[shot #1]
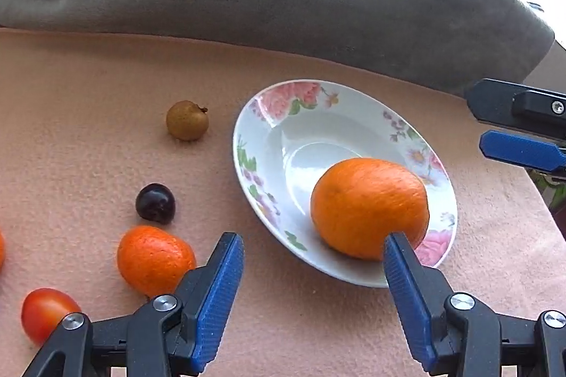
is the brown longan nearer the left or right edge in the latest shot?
left

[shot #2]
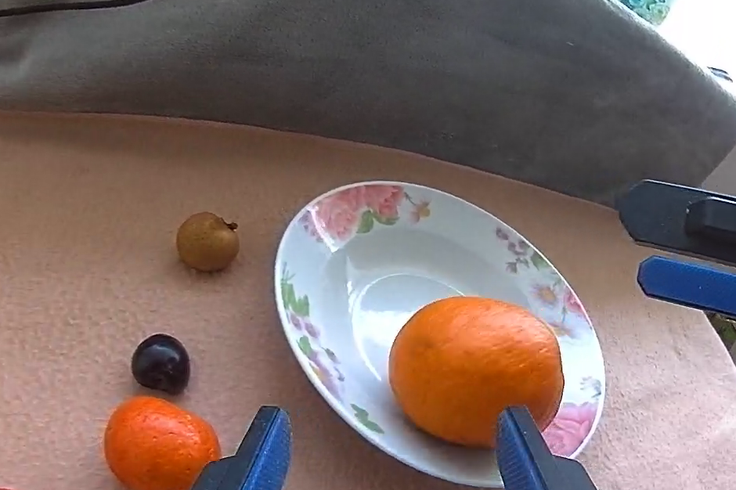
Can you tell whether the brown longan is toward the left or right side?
left

